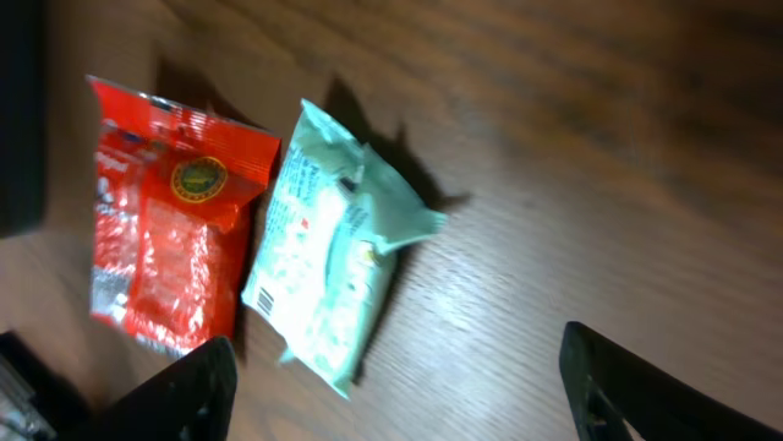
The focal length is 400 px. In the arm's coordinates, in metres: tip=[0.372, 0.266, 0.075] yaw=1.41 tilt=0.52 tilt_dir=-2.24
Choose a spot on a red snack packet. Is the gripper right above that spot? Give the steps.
Red snack packet: pixel (184, 161)
Where the gripper would land: (478, 267)
Error right in the picture ≈ -0.155 m
Error up in the picture ≈ 0.043 m
Picture right, in the arm's axes = (cos(yaw), sin(yaw)) = (cos(1.41), sin(1.41)) = (0.160, 0.987)
Picture up, in the arm's axes = (-sin(yaw), cos(yaw)) = (-0.987, 0.160)
Move = error right × picture right + error up × picture up = -0.155 × (0.160, 0.987) + 0.043 × (-0.987, 0.160) = (-0.067, -0.146) m
Goal = tip + move = (0.372, 0.266) + (-0.067, -0.146) = (0.305, 0.120) m
Length of the move = √((-0.067)² + (-0.146)²) = 0.161 m
Lined up (within 0.02 m)? 0.161 ≥ 0.02, so no
